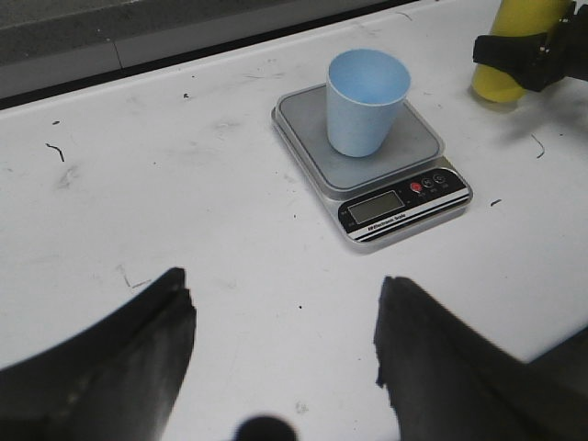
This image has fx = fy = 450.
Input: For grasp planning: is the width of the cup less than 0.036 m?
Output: No
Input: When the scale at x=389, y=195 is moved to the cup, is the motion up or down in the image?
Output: up
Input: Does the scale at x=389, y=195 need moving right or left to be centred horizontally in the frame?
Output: left
